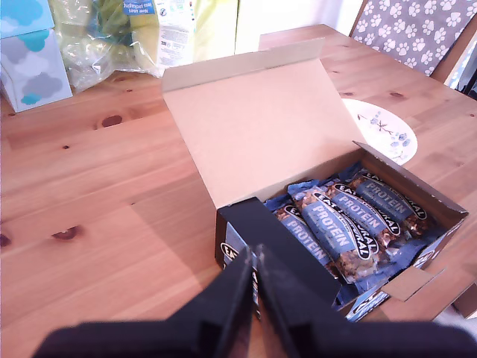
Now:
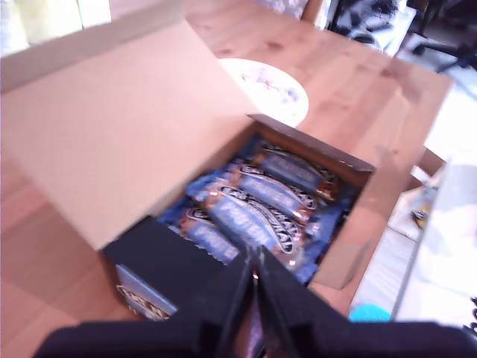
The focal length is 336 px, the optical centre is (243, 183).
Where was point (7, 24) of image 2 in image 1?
[183, 47]
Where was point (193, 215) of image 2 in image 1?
[288, 210]
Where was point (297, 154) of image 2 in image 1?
[394, 186]
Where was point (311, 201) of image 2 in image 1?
[396, 228]
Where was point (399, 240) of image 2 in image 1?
out of view
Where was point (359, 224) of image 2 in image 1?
[443, 270]
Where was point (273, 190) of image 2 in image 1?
[361, 210]
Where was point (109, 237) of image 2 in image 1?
[225, 202]
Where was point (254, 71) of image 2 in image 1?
[370, 114]
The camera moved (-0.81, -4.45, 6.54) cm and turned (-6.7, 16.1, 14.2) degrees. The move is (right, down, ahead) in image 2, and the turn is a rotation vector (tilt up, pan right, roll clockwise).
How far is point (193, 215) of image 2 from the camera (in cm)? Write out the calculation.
In image 1: (288, 210)
Lens distortion: small
With the camera's turn undone = (288, 210) rotated by (6.7, -16.1, -14.2) degrees = (194, 171)
Shift in y = 171 − 215 = -44 px
Pixels from centre = 171 − 183 = -12 px
Depth = (focal length × move down − pixels from centre × move ahead) ÷ shift = (336 × (-4.45) − (-12) × 6.54) ÷ (-44) = (-1495.2 − (-78.48)) ÷ (-44) = -1416.72 ÷ (-44) = 32.2 cm
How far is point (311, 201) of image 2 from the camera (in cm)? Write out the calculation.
In image 1: (396, 228)
Lens distortion: small
With the camera's turn undone = (396, 228) rotated by (6.7, -16.1, -14.2) degrees = (294, 162)
Shift in y = 162 − 201 = -39 px
Pixels from centre = 162 − 183 = -21 px
Depth = (focal length × move down − pixels from centre × move ahead) ÷ shift = (336 × (-4.45) − (-21) × 6.54) ÷ (-39) = (-1495.2 − (-137.34)) ÷ (-39) = -1357.86 ÷ (-39) = 34.8 cm
